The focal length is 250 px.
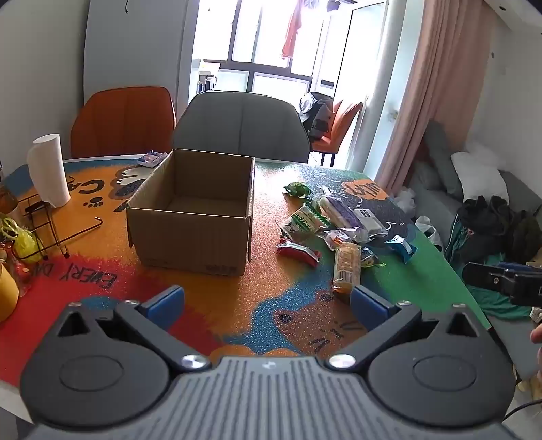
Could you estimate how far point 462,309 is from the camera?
7.3 cm

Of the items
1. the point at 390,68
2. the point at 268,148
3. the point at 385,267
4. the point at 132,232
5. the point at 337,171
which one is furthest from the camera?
the point at 390,68

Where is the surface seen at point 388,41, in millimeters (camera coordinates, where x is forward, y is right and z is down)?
(1456, 921, -1406)

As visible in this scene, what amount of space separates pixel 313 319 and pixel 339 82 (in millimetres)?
2652

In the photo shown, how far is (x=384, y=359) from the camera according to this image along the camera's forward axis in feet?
0.19

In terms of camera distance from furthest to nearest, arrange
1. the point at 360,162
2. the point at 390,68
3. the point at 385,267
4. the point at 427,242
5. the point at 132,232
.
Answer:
the point at 360,162
the point at 390,68
the point at 427,242
the point at 385,267
the point at 132,232

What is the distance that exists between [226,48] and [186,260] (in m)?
3.28

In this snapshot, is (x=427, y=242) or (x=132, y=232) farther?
(x=427, y=242)

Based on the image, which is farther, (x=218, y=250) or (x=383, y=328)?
(x=218, y=250)

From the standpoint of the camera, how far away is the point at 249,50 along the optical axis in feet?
8.93

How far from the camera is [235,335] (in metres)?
0.27

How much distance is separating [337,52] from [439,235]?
7.378 ft

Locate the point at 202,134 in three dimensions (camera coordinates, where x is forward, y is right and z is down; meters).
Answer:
(0.794, -0.229, -0.287)

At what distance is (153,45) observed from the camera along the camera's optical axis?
78.2 cm

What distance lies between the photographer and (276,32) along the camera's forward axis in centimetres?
260.5

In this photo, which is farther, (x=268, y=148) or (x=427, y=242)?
(x=268, y=148)

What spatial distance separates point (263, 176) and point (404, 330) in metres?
0.57

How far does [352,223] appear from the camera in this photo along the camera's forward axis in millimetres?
444

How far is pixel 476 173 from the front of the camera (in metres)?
1.49

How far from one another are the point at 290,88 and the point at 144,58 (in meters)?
2.66

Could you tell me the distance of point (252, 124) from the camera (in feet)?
2.80

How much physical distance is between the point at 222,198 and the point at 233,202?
2.2 cm

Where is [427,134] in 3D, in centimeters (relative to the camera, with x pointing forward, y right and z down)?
(183.2, 137.3, -76.1)
